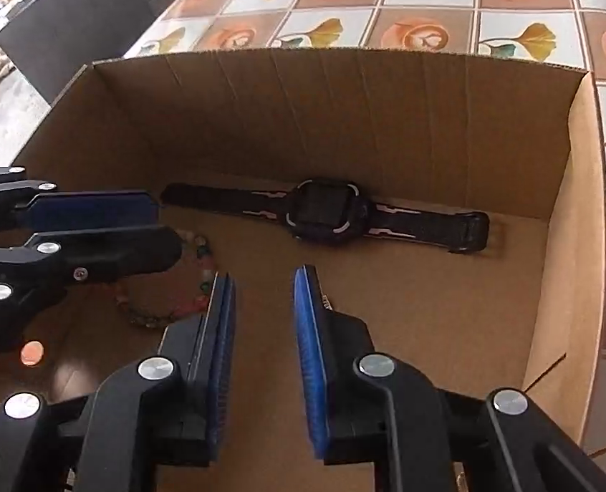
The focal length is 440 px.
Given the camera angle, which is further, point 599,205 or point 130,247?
point 130,247

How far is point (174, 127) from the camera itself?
29.0 centimetres

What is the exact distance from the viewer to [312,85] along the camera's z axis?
21.3 cm

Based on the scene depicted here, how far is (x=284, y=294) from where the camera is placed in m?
0.26

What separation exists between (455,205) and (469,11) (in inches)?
8.67

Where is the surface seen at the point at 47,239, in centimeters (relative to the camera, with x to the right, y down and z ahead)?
(-8.4, 0.0, 12.9)

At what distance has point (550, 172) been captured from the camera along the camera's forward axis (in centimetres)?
19.8

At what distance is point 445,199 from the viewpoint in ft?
0.83

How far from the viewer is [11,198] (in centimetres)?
15.3

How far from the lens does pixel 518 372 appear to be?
0.20m

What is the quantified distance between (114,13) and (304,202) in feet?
4.92

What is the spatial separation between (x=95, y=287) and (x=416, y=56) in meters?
0.27

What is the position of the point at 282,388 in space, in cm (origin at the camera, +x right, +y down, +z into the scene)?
(-1.0, 7.9, 23.5)

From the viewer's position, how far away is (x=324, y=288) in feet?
0.85

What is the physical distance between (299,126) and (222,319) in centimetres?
16.6

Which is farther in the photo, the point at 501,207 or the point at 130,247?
the point at 501,207

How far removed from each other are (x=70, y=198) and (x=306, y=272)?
0.10 m

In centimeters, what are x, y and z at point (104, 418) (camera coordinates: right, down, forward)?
(-3.3, 3.1, 6.6)

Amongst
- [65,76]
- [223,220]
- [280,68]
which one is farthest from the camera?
[65,76]

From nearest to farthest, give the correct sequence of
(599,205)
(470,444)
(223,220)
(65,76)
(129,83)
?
1. (470,444)
2. (599,205)
3. (129,83)
4. (223,220)
5. (65,76)

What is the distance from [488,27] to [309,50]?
9.09 inches

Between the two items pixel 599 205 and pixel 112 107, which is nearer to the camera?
pixel 599 205

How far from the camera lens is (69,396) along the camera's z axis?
26.4 cm
